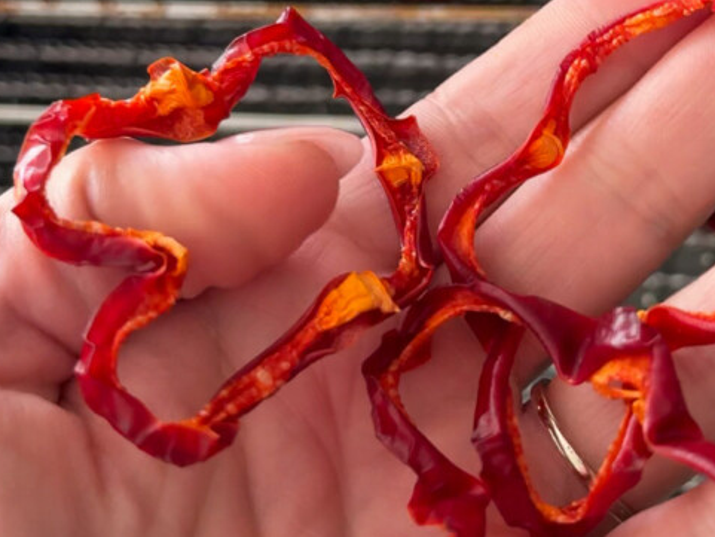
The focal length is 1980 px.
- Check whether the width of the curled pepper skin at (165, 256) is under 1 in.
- no
